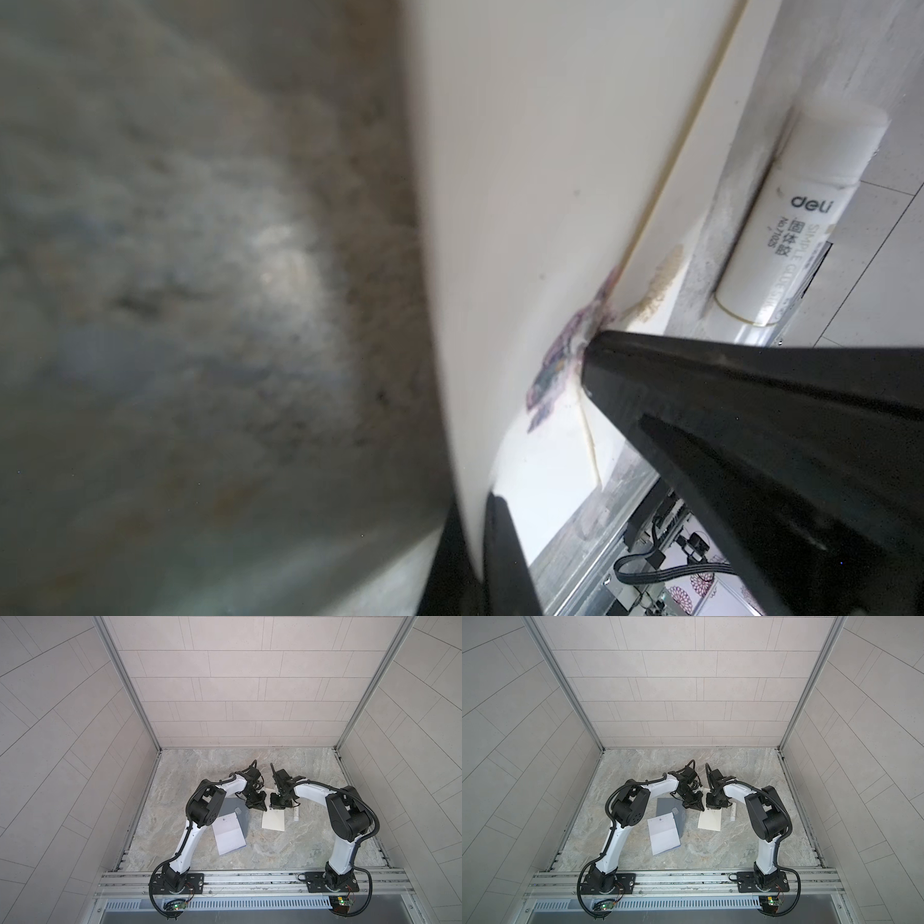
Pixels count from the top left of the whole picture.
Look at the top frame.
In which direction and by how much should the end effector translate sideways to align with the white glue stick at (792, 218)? right 12.4 cm
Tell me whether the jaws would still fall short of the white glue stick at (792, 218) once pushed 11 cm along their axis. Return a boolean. false
